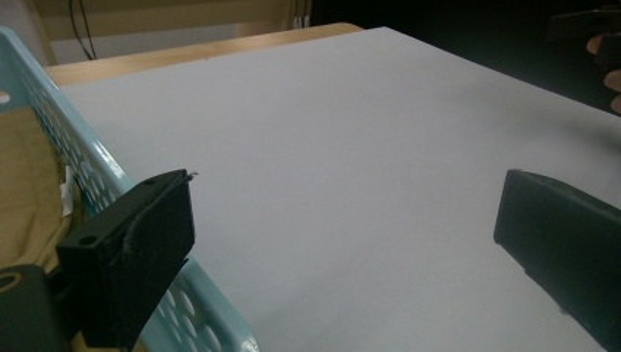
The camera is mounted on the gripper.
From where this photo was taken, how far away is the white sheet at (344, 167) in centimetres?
About 28.4 centimetres.

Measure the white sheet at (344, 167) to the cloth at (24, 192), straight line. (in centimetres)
About 22.1 centimetres.

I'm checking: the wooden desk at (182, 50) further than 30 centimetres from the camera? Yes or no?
Yes.

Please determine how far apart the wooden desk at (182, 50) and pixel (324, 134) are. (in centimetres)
About 30.3 centimetres.

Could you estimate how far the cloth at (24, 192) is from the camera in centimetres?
About 18.0 centimetres.

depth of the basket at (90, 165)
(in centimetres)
About 14.7 centimetres.

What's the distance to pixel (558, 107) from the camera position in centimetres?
About 44.0 centimetres.

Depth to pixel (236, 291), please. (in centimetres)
About 18.3 centimetres.

